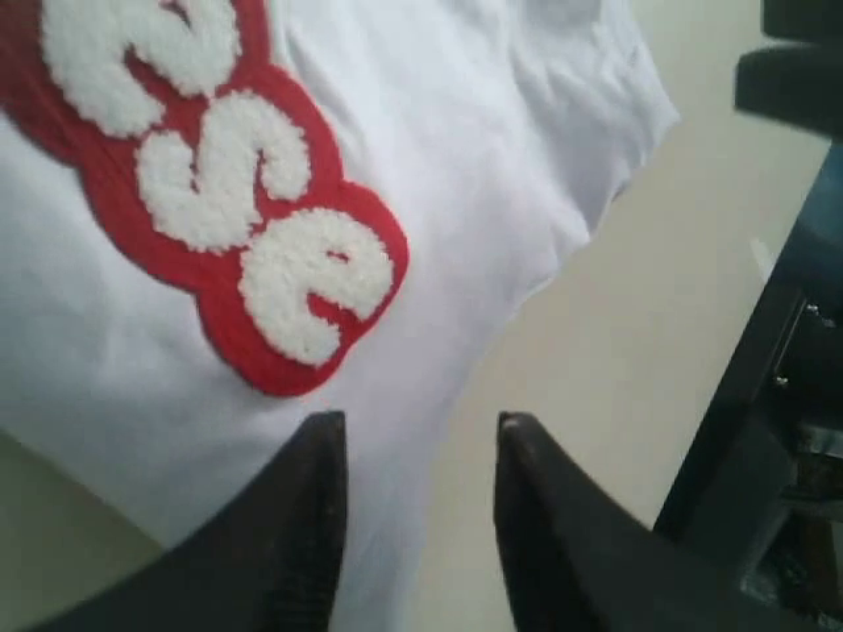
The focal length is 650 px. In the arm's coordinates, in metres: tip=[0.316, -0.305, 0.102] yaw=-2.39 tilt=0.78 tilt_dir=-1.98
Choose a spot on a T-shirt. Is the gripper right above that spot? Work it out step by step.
T-shirt: pixel (246, 246)
Going straight down, the gripper lands at: (248, 393)
Offset right in the image: about -0.001 m
Offset up in the image: about 0.038 m
Image right, in the arm's axes = (cos(yaw), sin(yaw)) = (cos(-2.39), sin(-2.39)) = (-0.731, -0.683)
Image up, in the arm's axes = (-sin(yaw), cos(yaw)) = (0.683, -0.731)
Move = offset right * image right + offset up * image up = -0.001 * (-0.731, -0.683) + 0.038 * (0.683, -0.731) = (0.027, -0.027) m
New position = tip + move = (0.316, -0.305) + (0.027, -0.027) = (0.343, -0.332) m
Distance to move = sqrt(0.027^2 + (-0.027)^2) = 0.038 m
Lined up (within 0.02 m)? 0.038 >= 0.02, so no
